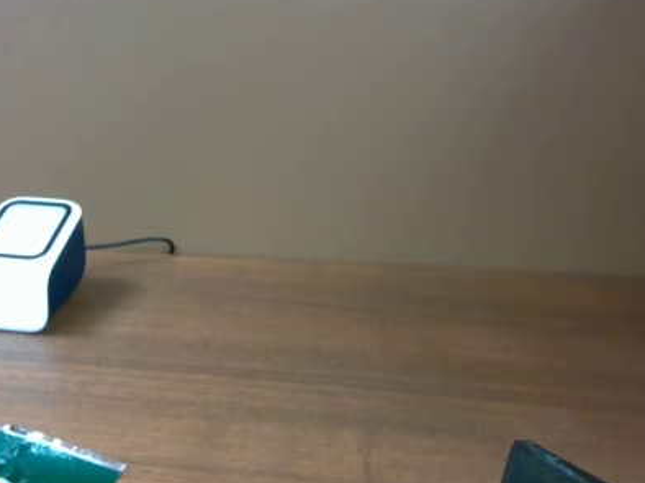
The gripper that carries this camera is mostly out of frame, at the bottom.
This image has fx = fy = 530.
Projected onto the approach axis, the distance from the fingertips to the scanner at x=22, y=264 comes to 34.7 cm.
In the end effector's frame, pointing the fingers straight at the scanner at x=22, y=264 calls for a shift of 19.8 cm to the left and 11.6 cm down.
